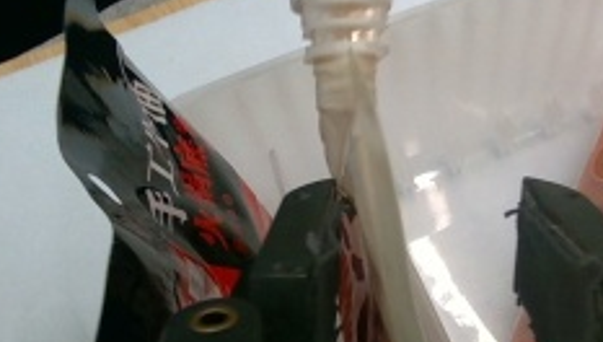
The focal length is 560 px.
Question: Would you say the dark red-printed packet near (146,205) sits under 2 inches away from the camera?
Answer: Nope.

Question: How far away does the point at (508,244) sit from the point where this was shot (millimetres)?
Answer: Depth: 234 millimetres.

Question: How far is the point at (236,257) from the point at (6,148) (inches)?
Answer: approx 9.7 inches

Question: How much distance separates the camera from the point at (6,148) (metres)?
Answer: 0.328 metres or so.

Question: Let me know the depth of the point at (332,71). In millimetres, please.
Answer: Estimated at 84 millimetres.

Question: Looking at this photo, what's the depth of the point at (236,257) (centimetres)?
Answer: 12.8 centimetres.

